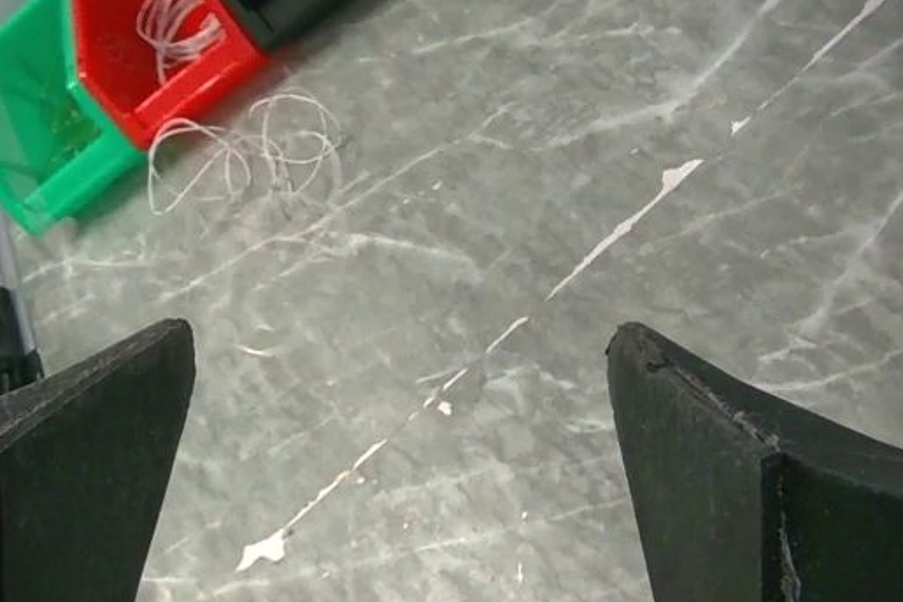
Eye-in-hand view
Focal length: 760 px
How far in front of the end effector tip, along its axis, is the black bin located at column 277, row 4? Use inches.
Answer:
Approximately 14.7 in.
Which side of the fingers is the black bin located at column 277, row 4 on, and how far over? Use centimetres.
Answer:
Left: 9.8 cm.
